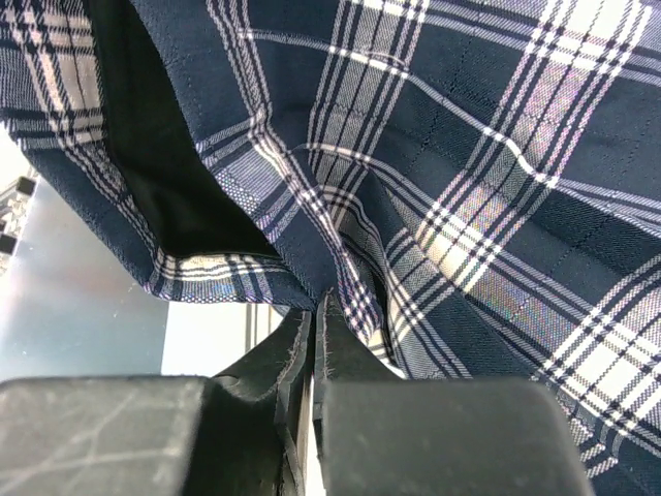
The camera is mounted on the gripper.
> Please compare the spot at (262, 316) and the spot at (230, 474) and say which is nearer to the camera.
spot at (230, 474)
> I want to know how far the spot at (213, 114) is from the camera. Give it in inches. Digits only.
5.1
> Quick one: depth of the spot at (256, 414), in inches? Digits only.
1.8
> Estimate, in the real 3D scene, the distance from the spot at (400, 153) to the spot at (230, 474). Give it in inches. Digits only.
7.0
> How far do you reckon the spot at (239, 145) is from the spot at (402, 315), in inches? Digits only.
4.4
